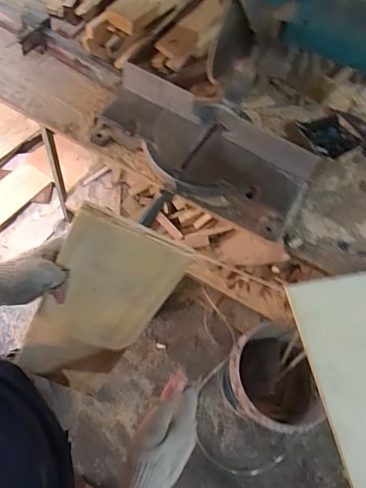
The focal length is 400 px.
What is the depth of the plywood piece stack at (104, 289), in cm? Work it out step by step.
Edges: (114, 213), (37, 373)
True span: about 23.4 cm
Span in the image = sqrt((114 - 37)^2 + (373 - 213)^2) = 178 px
Depth = focal length * true span / span in the image = 400 * 23.4 / 178 = 52.6 cm
